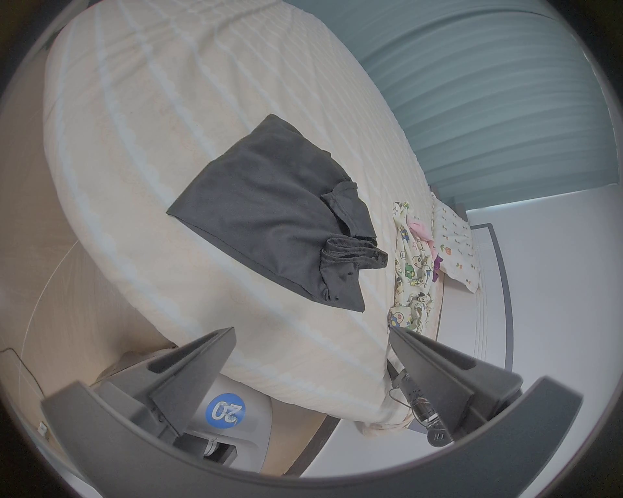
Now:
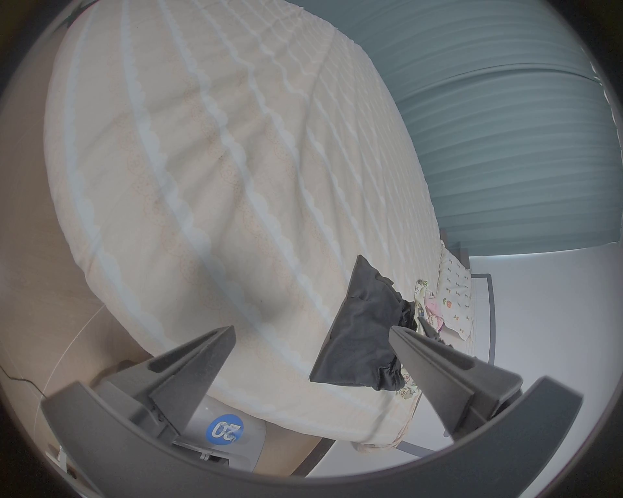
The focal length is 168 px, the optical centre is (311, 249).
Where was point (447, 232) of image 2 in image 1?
[438, 188]
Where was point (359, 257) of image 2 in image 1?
[271, 116]
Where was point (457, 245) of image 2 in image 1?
[451, 201]
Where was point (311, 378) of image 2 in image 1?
[173, 213]
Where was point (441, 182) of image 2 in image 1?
[421, 133]
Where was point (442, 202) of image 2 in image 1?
[426, 155]
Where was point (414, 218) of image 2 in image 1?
[380, 141]
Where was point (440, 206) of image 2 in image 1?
[425, 158]
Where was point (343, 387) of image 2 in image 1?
[253, 273]
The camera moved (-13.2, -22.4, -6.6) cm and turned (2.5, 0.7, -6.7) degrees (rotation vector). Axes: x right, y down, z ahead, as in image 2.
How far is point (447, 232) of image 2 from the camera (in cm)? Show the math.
Match in image 1: (438, 188)
Lens distortion: too large to triangulate
Depth by eye ~ 147.0 cm
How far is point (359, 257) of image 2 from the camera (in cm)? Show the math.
Match in image 1: (271, 116)
Lens distortion: too large to triangulate
Depth by eye ~ 29.6 cm
